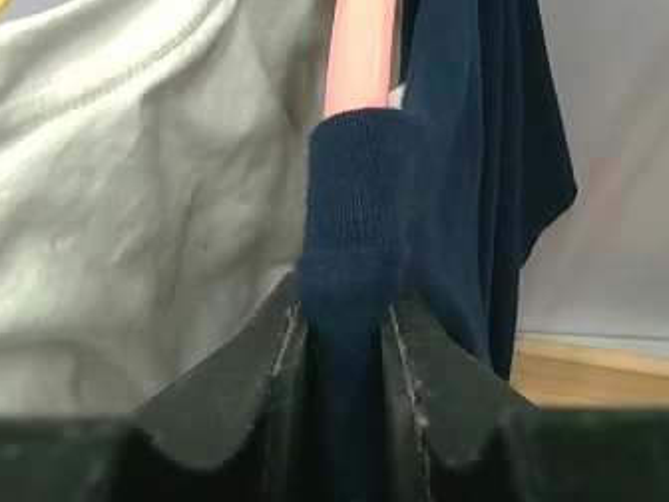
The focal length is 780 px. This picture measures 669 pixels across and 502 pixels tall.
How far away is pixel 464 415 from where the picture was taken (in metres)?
0.082

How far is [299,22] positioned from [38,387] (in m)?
0.138

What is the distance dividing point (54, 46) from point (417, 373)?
5.43 inches

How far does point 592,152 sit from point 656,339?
217mm

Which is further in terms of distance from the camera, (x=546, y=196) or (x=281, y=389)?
(x=546, y=196)

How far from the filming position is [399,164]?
12.6cm

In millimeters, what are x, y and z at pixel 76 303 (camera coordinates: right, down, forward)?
(-67, 14, 207)

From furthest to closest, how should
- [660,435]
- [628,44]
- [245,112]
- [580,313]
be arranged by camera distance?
[580,313] → [628,44] → [245,112] → [660,435]

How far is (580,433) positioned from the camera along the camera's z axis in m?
0.034

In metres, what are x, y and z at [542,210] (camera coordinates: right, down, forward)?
(0.100, -0.020, 0.374)

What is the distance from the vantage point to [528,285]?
0.642 metres

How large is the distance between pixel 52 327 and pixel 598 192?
441 millimetres

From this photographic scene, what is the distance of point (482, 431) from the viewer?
78 mm

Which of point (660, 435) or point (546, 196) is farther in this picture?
point (546, 196)

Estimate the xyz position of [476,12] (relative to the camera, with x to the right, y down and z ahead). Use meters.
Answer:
(0.036, -0.061, 0.195)

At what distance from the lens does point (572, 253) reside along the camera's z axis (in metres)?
0.605

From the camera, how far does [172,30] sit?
213 millimetres

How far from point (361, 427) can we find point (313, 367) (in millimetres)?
11

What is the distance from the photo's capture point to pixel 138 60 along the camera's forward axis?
206 millimetres

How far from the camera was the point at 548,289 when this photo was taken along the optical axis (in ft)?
2.107

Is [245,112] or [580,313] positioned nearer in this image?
[245,112]

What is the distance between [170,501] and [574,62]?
47.6 centimetres

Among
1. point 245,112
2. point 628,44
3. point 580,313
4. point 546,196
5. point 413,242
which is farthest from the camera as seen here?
point 580,313
